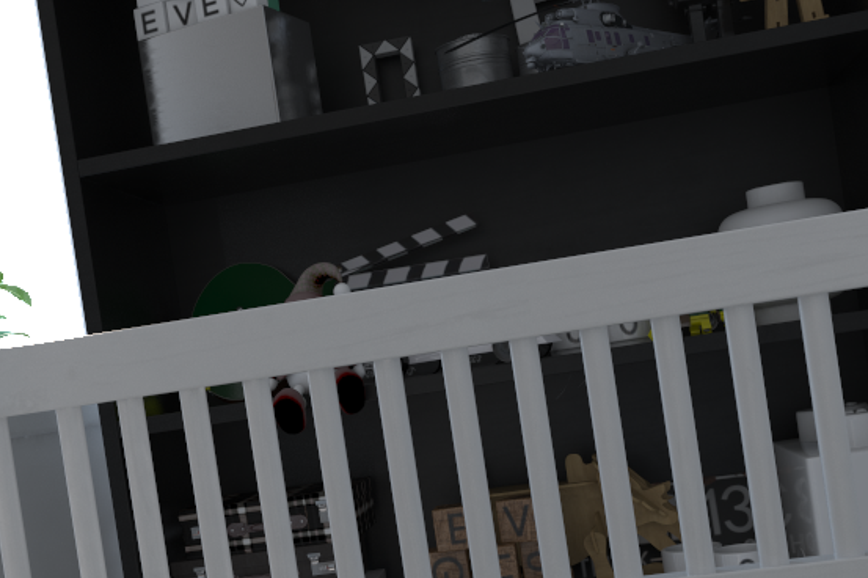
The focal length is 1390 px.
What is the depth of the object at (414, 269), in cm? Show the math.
Endpoints: (342, 280), (477, 227)
Actual span ≈ 18.5 cm
Span in pixels = √((477 − 342)² + (280 − 227)²) = 145 px
Depth = focal length × actual span / span in pixels = 1390 × 18.5 / 145 = 177.3 cm
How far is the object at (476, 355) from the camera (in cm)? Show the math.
Endpoints: (368, 370), (568, 344)
Actual span ≈ 23.6 cm
Span in pixels = √((568 − 368)² + (370 − 344)²) = 202 px
Depth = focal length × actual span / span in pixels = 1390 × 23.6 / 202 = 162.4 cm
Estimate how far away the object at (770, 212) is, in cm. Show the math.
Endpoints: (809, 197), (758, 325)
Actual span ≈ 15.7 cm
Span in pixels = √((809 − 758)² + (325 − 197)²) = 138 px
Depth = focal length × actual span / span in pixels = 1390 × 15.7 / 138 = 158.1 cm
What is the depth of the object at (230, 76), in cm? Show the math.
Endpoints: (144, 89), (314, 55)
Actual span ≈ 20.6 cm
Span in pixels = √((314 − 144)² + (89 − 55)²) = 173 px
Depth = focal length × actual span / span in pixels = 1390 × 20.6 / 173 = 165.5 cm
